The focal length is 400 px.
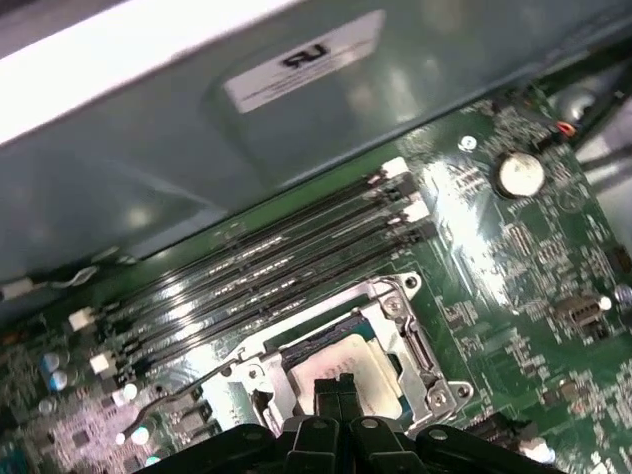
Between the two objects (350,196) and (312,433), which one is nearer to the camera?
(312,433)

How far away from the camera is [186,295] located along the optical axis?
7.11 inches

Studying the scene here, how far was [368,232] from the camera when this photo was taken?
0.592 feet

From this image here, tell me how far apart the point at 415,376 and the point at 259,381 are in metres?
0.07

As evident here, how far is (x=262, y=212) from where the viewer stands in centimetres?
18.2

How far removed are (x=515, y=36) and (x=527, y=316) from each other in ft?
0.40

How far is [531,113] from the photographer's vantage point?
0.590 feet

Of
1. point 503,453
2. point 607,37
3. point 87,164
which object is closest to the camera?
point 87,164

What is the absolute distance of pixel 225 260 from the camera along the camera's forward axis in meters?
0.18

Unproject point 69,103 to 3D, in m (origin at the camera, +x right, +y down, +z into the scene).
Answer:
(-0.035, -0.019, 0.056)

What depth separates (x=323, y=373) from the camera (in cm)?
17.4

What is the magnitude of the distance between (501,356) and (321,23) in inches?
6.77

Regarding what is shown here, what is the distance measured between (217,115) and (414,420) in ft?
0.51

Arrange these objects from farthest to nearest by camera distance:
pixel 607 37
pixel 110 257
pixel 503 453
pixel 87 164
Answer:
pixel 607 37 → pixel 110 257 → pixel 503 453 → pixel 87 164

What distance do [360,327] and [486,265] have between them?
0.216 feet

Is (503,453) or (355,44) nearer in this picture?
(355,44)

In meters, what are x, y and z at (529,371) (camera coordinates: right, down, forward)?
(0.099, 0.062, 0.182)

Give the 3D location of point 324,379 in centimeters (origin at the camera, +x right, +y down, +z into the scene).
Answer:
(0.3, 5.7, 15.8)

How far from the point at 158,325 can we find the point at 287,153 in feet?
0.34

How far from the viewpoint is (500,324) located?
183 millimetres

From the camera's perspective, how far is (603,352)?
18.4cm

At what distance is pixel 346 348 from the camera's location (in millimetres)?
173

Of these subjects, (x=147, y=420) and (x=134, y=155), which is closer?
(x=134, y=155)
